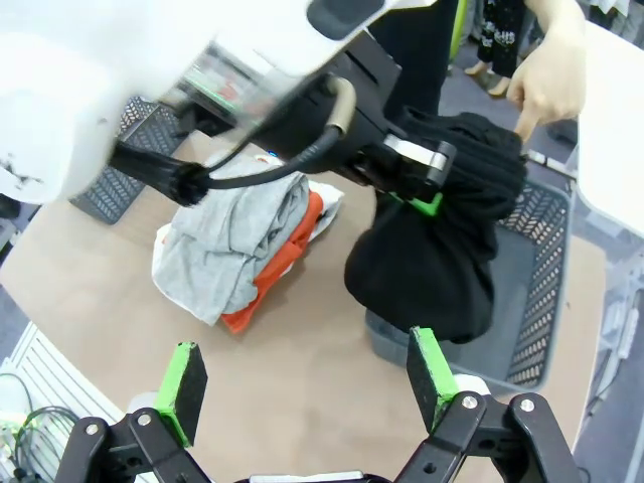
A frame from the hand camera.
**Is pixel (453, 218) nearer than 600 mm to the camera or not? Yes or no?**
Yes.

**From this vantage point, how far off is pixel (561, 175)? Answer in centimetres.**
171.0 cm or so.

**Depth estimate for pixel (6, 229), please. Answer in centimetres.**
Maybe 173.1 cm.

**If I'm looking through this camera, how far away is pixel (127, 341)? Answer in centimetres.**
53.8 cm or so.

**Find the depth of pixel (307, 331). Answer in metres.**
0.525 m, roughly.

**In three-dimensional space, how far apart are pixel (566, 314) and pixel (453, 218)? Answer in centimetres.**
approx 36.9 cm

